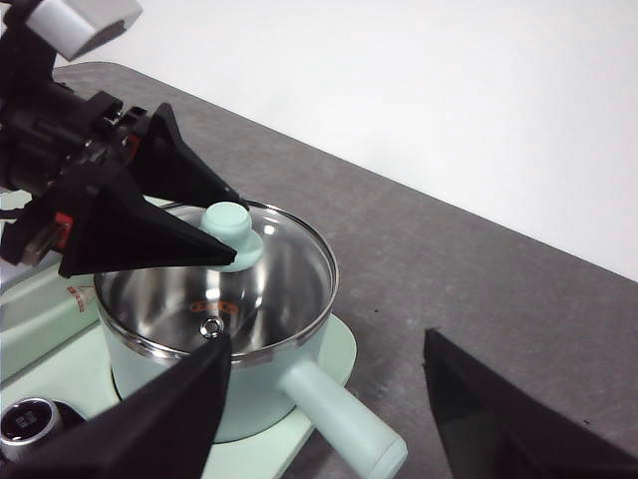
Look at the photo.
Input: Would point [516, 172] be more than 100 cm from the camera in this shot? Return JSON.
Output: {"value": false}
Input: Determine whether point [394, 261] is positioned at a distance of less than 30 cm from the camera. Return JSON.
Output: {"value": false}
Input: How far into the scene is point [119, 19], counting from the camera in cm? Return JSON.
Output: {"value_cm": 21.1}
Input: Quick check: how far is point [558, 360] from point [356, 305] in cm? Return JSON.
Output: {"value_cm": 22.4}
